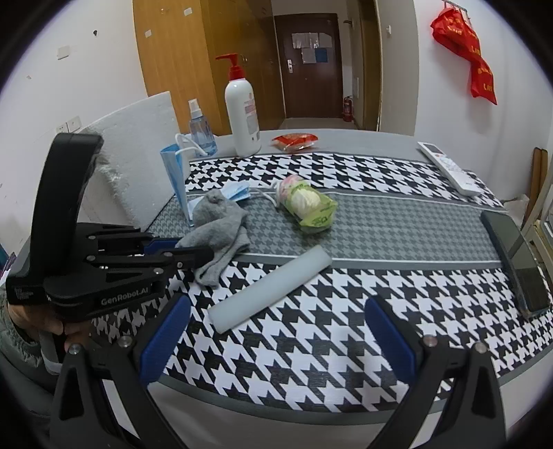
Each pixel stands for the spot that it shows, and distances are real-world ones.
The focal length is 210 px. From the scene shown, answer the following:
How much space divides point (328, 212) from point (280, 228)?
2.35 inches

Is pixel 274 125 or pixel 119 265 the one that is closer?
pixel 119 265

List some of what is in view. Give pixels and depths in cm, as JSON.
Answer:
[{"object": "houndstooth-patterned table", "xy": [345, 345], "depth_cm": 12.6}, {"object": "pale foam cylinder", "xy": [269, 288], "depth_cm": 15.6}]

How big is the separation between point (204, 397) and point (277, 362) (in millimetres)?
58

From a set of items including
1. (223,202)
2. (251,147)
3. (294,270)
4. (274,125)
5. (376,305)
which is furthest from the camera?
(274,125)

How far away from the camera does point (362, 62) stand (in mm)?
1794

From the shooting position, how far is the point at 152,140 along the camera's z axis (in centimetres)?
23.6

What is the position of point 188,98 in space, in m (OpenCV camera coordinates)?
(-0.626, -0.968, 1.171)

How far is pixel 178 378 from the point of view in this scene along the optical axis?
0.116 meters

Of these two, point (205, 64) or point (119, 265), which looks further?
point (205, 64)

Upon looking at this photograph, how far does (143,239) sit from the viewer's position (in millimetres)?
166

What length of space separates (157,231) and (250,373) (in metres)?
0.209

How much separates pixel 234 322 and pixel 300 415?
8.2 cm

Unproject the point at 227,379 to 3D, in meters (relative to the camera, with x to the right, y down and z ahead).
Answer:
(-0.033, 0.097, 0.117)

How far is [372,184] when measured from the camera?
263mm

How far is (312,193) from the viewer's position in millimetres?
190

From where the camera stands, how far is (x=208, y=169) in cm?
35.6

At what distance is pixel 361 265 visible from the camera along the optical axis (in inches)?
6.80
